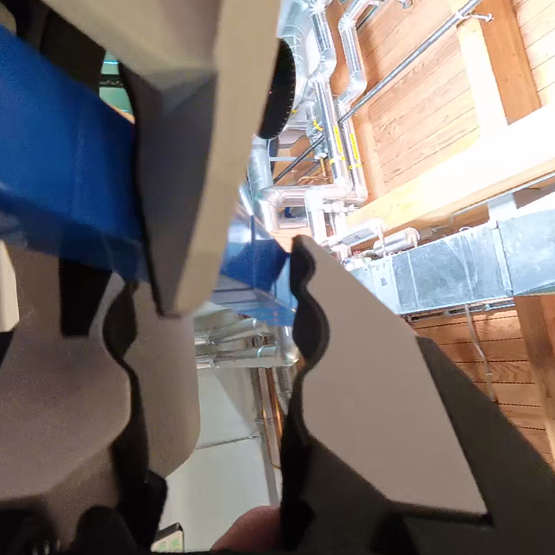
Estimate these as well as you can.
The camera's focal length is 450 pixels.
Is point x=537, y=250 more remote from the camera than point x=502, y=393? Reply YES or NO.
NO
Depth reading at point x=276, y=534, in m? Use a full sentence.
From the viewpoint of this photo, point x=276, y=534 is 0.11m away.
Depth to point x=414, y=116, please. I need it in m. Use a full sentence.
In this image, the depth of point x=414, y=116 is roughly 3.39m.
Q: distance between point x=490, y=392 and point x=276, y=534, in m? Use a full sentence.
The direct distance between point x=490, y=392 and point x=276, y=534 works out to 3.28m.
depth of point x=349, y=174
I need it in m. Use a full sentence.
The z-distance from the camera to point x=349, y=174 is 3.21m.
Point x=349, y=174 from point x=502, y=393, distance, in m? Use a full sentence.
The distance separating point x=349, y=174 and point x=502, y=393 is roughly 1.69m.
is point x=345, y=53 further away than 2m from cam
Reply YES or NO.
YES
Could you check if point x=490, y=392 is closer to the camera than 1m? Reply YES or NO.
NO
